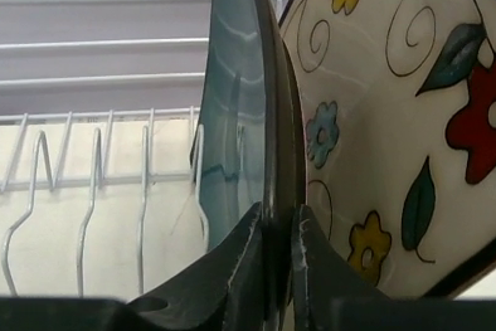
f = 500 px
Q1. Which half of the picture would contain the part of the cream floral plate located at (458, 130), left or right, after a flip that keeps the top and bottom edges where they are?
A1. Left.

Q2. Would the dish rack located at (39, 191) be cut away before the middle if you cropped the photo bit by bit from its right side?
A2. No.

